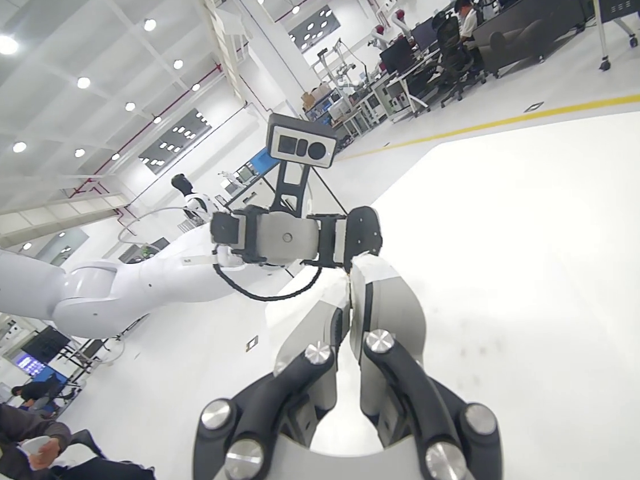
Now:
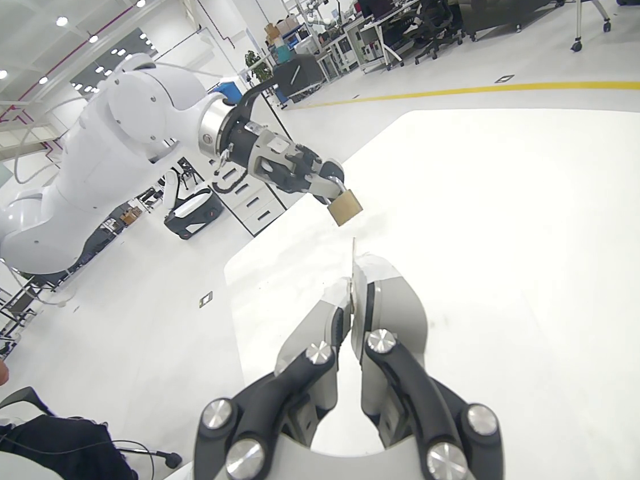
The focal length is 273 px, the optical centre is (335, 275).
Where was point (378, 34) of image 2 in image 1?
[403, 86]
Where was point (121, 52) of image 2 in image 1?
[181, 130]
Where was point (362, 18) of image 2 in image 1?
[387, 75]
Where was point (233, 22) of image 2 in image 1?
[274, 95]
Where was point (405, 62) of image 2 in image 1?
[431, 107]
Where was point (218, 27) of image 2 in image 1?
[262, 101]
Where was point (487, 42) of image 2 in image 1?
[511, 76]
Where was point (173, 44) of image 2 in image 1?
[224, 119]
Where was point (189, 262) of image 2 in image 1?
[237, 308]
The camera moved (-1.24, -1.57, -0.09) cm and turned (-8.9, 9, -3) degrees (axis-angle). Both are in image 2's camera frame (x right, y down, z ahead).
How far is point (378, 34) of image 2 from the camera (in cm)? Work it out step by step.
In image 1: (403, 86)
Lens distortion: too large to triangulate
Estimated depth ≈ 428.9 cm
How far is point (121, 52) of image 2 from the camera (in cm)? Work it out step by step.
In image 1: (181, 130)
Lens distortion: too large to triangulate
Estimated depth ≈ 474.6 cm
